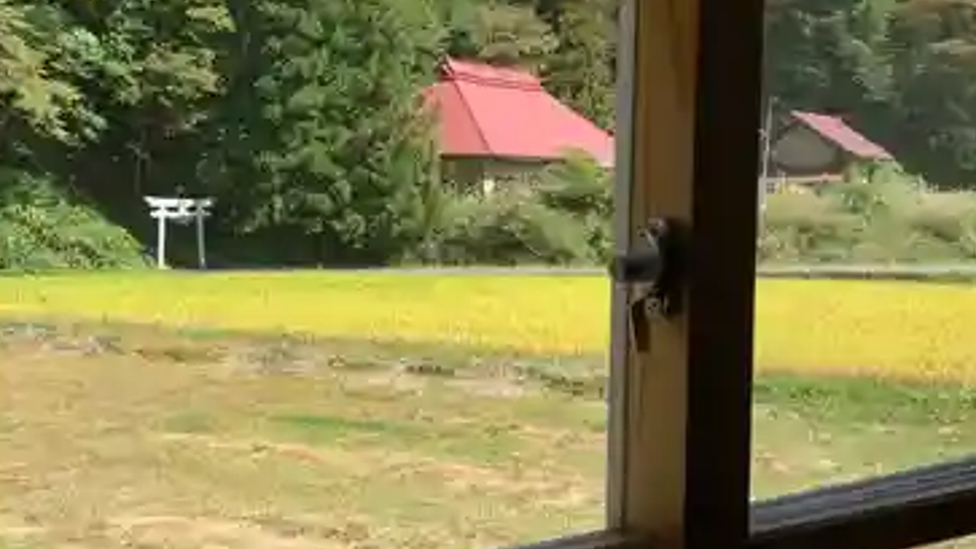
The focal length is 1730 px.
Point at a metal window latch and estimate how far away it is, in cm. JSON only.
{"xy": [654, 275], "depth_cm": 85.3}
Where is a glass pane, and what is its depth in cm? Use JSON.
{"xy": [289, 257], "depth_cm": 77.8}
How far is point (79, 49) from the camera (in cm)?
70.8
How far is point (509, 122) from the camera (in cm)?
84.7
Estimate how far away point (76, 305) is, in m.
0.710
